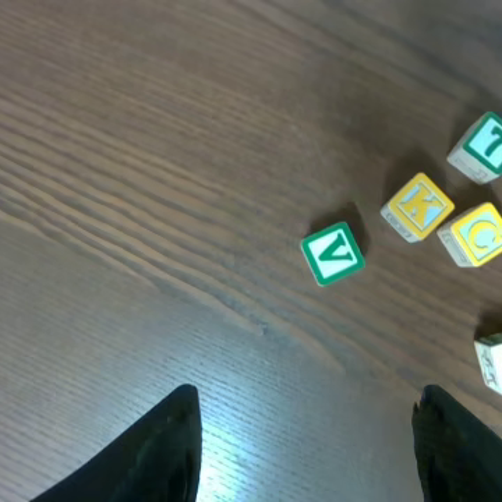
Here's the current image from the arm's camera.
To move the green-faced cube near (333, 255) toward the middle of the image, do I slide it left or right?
left
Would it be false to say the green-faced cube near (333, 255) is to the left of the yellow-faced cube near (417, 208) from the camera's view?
no
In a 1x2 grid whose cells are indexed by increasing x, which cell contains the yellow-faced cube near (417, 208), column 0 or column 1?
column 1
